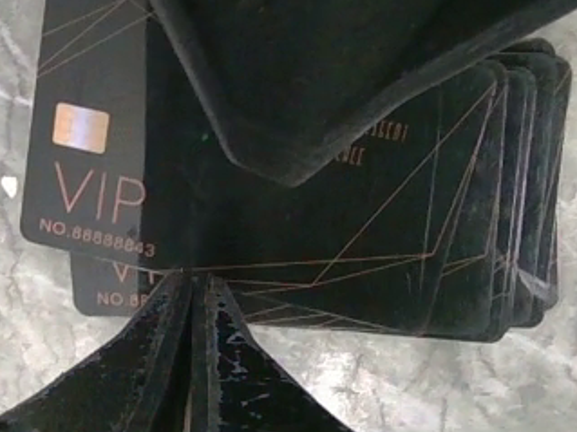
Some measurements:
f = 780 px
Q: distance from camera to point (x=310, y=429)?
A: 0.08 m.
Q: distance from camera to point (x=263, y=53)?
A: 0.10 m.
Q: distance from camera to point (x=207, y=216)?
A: 0.16 m.
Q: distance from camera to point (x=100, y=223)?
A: 0.16 m.
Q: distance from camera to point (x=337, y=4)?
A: 0.09 m.
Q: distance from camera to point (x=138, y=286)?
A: 0.16 m.
